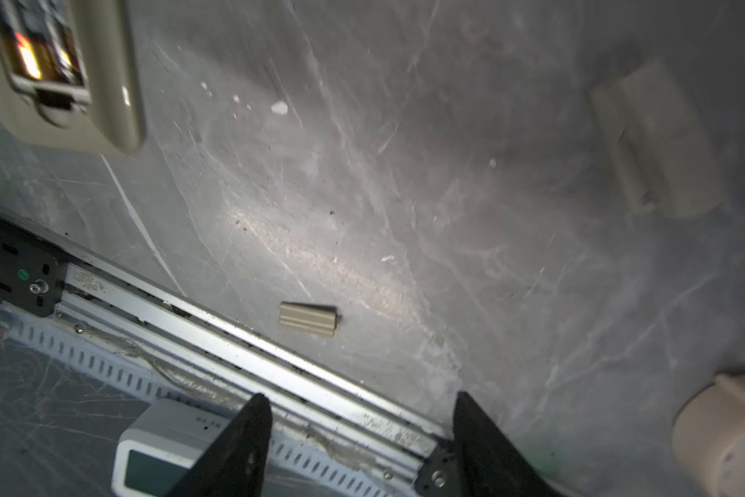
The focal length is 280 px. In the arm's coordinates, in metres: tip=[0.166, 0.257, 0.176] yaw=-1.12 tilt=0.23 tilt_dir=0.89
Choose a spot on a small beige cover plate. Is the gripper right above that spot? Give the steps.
Small beige cover plate: at (307, 319)
Spot straight below the gripper: (374, 254)
Gap right in the picture ≈ -0.064 m
Gap up in the picture ≈ -0.063 m
Picture right, in the arm's axes = (cos(yaw), sin(yaw)) = (cos(-1.12), sin(-1.12)) = (0.436, -0.900)
Picture up, in the arm's axes = (-sin(yaw), cos(yaw)) = (0.900, 0.436)
Move = gap right × picture right + gap up × picture up = -0.064 × (0.436, -0.900) + (-0.063) × (0.900, 0.436) = (-0.085, 0.030) m
Target = tip + move = (0.166, 0.257) + (-0.085, 0.030) = (0.081, 0.287) m
Length of the move = √((-0.085)² + 0.030²) = 0.090 m
Lined up (within 0.02 m)? 0.090 ≥ 0.02, so no
